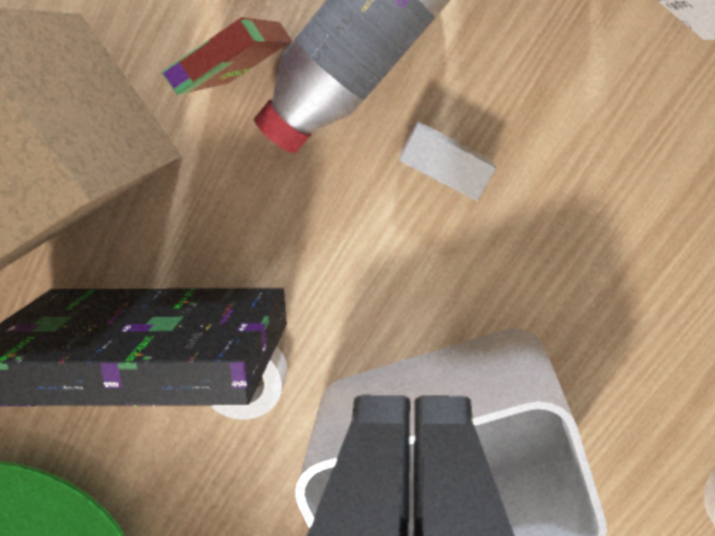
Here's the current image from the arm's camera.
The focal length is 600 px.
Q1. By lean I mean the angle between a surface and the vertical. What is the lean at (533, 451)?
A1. approximately 90 deg

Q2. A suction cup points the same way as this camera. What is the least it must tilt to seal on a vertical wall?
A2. approximately 68 deg

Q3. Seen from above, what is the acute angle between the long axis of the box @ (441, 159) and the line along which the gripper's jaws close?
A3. approximately 27 deg

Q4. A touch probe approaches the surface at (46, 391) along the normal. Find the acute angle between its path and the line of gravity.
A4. approximately 0 deg

